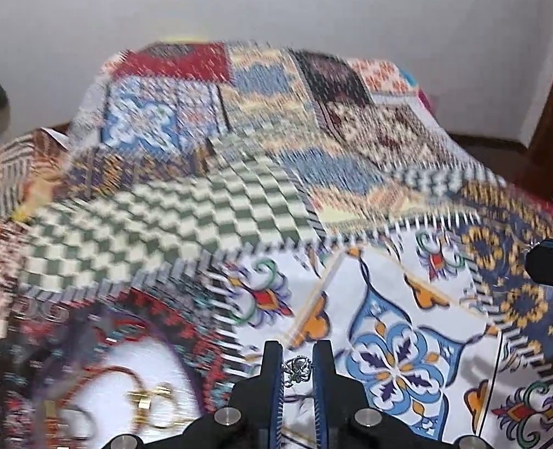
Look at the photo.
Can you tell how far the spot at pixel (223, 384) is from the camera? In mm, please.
180 mm
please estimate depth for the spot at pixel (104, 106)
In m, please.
0.506 m
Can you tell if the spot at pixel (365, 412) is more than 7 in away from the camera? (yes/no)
No
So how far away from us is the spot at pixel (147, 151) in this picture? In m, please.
0.470 m
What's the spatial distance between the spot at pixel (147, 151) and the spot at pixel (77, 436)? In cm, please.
41.4 cm
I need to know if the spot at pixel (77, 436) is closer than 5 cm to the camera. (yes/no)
No
